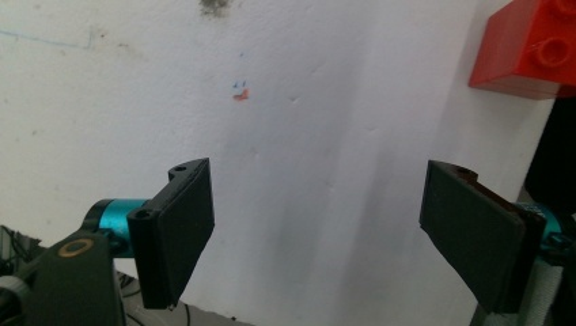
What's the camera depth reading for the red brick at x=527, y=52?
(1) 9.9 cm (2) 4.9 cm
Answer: (1)
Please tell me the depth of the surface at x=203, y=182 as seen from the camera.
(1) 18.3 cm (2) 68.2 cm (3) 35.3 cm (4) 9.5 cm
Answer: (4)
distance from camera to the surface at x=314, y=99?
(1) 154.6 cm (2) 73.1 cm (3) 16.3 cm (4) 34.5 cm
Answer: (3)
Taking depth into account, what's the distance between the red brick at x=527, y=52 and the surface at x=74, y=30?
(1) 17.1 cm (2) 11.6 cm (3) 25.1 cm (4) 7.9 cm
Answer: (3)
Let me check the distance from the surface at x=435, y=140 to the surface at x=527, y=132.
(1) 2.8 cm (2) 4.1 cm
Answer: (2)
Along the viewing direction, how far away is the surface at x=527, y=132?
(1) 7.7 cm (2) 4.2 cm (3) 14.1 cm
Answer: (3)
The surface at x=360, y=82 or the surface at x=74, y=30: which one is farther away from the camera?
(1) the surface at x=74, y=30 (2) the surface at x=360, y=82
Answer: (1)
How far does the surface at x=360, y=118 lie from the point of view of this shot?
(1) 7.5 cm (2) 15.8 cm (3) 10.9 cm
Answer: (2)
